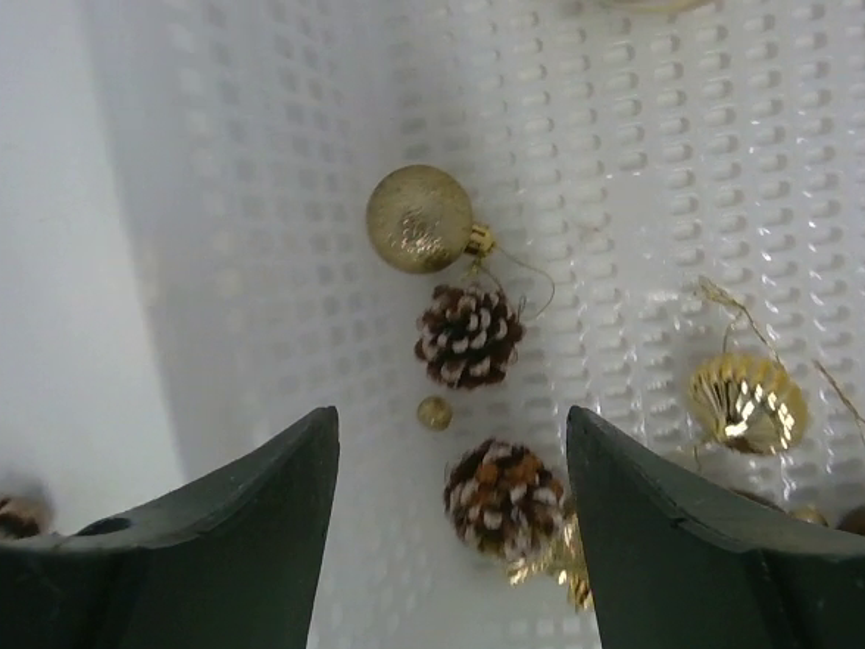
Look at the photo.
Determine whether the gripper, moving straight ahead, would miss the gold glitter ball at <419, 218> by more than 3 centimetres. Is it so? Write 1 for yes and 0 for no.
0
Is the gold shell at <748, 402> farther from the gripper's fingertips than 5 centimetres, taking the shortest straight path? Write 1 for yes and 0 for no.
1
